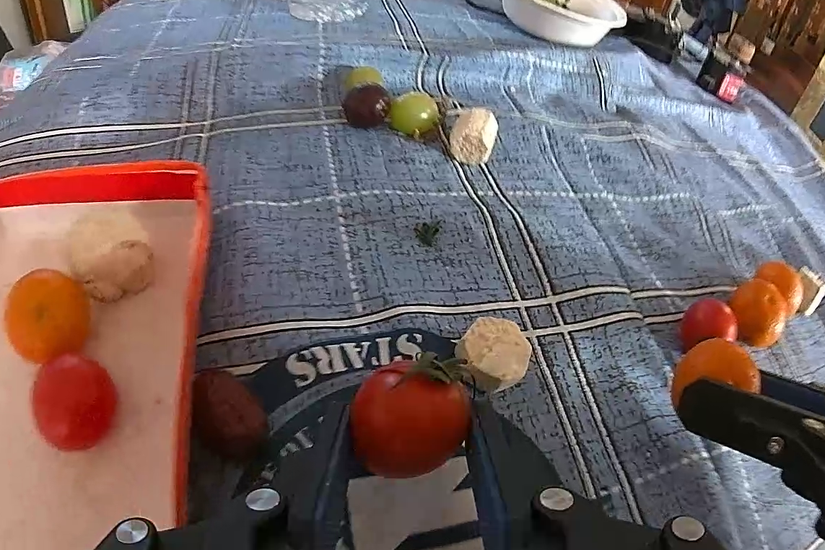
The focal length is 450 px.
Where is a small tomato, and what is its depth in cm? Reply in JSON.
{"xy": [73, 401], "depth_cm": 10.6}
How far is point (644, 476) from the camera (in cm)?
14.5
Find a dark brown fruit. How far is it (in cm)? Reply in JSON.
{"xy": [229, 413], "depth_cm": 12.8}
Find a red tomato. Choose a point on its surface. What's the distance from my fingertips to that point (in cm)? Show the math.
Where the fingertips would meet: pixel (407, 416), depth ~ 13.1 cm
Red tomato: pixel (411, 428), depth ~ 10.3 cm
Ahead = object depth - fingertip depth = 10.3 - 13.1 = -2.8 cm
Right of the fingertips ~ 0.1 cm
Down from the fingertips ~ -0.4 cm
Straight-line distance = sqrt(ahead**2 + right**2 + down**2) = sqrt((-2.8)**2 + 0.1**2 + (-0.4)**2) = 2.8 cm
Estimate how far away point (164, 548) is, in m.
0.064
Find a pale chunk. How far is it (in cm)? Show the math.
Position in the image: (494, 352)
Edges: (473, 323), (517, 383)
Apparent size = sqrt((517 - 473)**2 + (383 - 323)**2) = 74 px
Actual size ~ 2.6 cm
Depth = focal length * actual size / apparent size = 450 * 2.6 / 74 = 15.8 cm
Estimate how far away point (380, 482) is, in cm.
13.6
